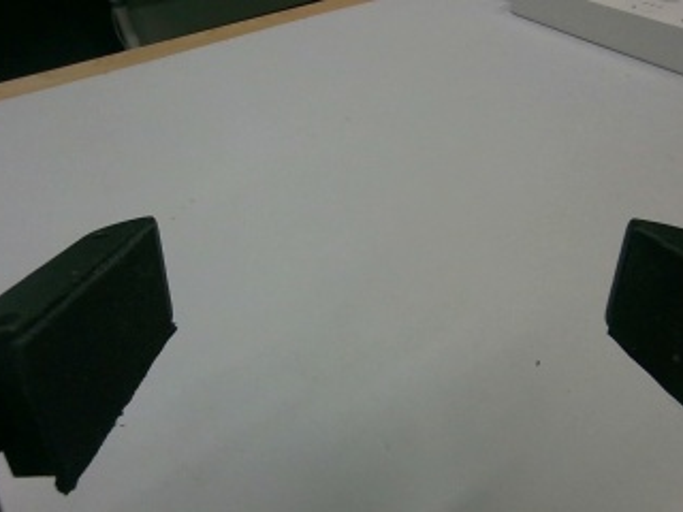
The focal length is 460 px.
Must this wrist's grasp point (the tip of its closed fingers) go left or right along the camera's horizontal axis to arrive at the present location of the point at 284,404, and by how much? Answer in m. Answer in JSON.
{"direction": "left", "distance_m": 0.035}

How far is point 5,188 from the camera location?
0.30m

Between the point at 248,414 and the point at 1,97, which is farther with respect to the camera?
the point at 1,97

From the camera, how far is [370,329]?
201mm

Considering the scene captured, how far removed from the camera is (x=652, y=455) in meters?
0.15

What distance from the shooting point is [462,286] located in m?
0.21

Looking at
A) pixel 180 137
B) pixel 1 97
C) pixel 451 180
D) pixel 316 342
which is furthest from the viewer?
pixel 1 97

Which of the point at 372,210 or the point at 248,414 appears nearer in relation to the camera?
the point at 248,414

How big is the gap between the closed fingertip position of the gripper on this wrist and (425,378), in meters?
0.09

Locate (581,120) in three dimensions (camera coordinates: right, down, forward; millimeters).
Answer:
(166, -93, 313)

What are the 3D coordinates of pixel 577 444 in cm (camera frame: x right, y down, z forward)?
(8.2, 6.6, 15.8)

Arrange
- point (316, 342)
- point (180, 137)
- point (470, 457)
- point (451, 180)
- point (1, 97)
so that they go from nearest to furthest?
1. point (470, 457)
2. point (316, 342)
3. point (451, 180)
4. point (180, 137)
5. point (1, 97)

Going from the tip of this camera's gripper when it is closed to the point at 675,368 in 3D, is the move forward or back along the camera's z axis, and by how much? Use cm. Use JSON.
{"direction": "back", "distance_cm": 3.5}

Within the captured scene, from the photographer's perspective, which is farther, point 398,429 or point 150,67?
point 150,67

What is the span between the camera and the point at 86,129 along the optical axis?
0.35 meters

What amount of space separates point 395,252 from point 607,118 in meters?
0.20

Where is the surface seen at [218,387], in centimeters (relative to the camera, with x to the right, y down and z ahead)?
(-4.9, 5.3, 18.6)

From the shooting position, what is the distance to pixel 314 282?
223 mm

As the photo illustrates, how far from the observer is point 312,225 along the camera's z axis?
0.833 feet

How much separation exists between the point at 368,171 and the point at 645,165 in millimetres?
167

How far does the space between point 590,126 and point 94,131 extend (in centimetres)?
35.5

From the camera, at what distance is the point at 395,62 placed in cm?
40.3

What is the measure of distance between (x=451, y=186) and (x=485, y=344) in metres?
0.11

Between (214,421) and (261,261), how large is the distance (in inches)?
3.37

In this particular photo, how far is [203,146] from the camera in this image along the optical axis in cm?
32.3

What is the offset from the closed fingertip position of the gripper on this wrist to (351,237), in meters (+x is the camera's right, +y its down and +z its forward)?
(-0.008, -0.012, 0.133)

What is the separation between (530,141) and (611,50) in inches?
7.10
